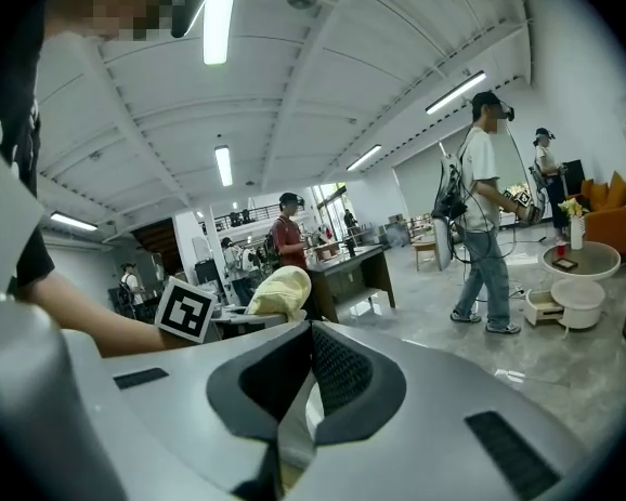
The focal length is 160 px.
Question: distance from the clothing at column 278, row 292 to the spot at column 175, row 213?
(A) 14.6ft
(B) 7.7ft
Answer: (A)

Question: Order the clothing at column 278, row 292 and the spot at column 411, row 116 by distance to the camera: which is closest?
(A) the clothing at column 278, row 292
(B) the spot at column 411, row 116
Answer: (A)

Question: Which one is deeper in the image, the spot at column 177, row 135 or the spot at column 326, row 144?
(A) the spot at column 326, row 144
(B) the spot at column 177, row 135
Answer: (A)

